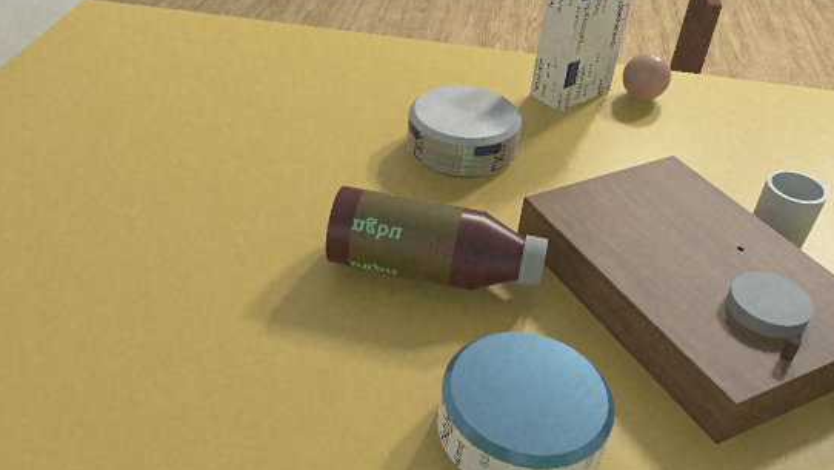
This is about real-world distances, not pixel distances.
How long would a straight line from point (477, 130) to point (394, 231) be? roughly 143 millimetres
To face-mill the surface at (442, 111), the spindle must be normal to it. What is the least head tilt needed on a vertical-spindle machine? roughly 0 degrees
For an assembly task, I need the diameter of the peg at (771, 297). roughly 43 millimetres
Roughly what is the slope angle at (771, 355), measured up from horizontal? roughly 0 degrees
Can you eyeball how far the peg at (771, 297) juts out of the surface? roughly 10 millimetres
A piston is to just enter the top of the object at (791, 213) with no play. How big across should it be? roughly 32 millimetres
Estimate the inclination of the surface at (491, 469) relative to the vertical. roughly 0 degrees
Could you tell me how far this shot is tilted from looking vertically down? roughly 51 degrees
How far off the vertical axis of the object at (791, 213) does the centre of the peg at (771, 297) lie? roughly 120 millimetres
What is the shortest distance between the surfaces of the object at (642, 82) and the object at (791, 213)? roughly 156 millimetres
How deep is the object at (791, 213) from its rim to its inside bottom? roughly 41 millimetres
